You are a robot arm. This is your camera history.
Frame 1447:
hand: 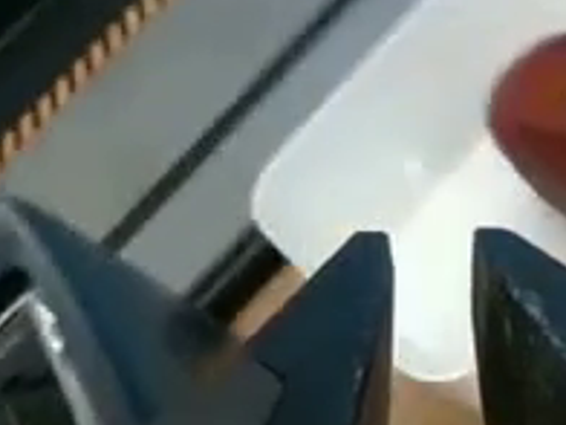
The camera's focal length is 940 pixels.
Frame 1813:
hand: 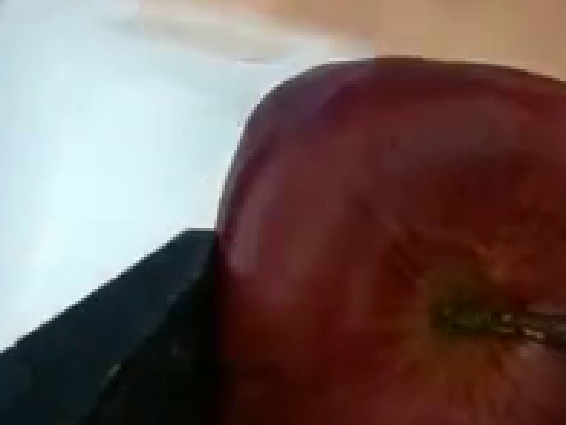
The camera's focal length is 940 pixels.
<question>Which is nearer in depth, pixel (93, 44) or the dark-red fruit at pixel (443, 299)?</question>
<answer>dark-red fruit at pixel (443, 299)</answer>
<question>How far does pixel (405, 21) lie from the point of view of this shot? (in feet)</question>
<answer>1.2</answer>
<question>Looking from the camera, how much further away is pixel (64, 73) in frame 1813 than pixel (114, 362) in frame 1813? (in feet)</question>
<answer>0.8</answer>
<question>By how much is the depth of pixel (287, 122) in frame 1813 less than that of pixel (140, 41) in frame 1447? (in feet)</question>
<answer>7.0</answer>
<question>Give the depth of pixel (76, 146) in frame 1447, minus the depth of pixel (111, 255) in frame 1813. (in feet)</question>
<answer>6.0</answer>
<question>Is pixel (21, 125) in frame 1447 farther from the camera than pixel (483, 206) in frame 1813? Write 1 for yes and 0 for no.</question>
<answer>1</answer>
